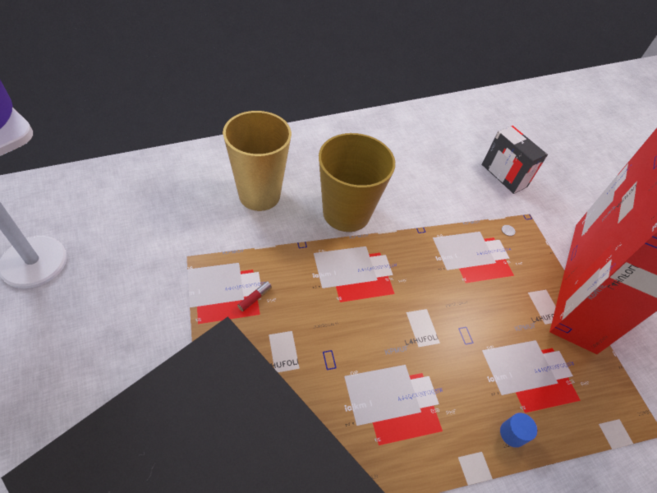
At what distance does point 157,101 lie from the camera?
1.918 m

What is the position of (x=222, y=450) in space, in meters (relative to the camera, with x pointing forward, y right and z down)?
(0.375, -0.086, 0.164)

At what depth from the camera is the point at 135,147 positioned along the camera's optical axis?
68.95 inches

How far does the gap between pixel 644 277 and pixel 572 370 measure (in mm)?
144

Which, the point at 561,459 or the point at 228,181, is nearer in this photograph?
the point at 561,459

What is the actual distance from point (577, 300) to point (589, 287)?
2.2cm

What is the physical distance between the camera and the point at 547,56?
7.956 feet

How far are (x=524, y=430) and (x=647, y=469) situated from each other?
13.9 cm

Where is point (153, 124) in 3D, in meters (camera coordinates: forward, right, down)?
(1.835, -0.689, -0.479)

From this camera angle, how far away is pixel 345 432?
460 millimetres

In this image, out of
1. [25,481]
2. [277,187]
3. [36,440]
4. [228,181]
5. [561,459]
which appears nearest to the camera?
[25,481]

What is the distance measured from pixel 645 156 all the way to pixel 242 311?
473 mm

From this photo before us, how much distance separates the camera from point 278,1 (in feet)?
8.188

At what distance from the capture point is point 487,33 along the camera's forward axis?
2507 mm

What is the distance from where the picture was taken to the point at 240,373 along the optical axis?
16.31 inches

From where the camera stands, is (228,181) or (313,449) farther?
(228,181)

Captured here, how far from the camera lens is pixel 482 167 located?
71.1cm
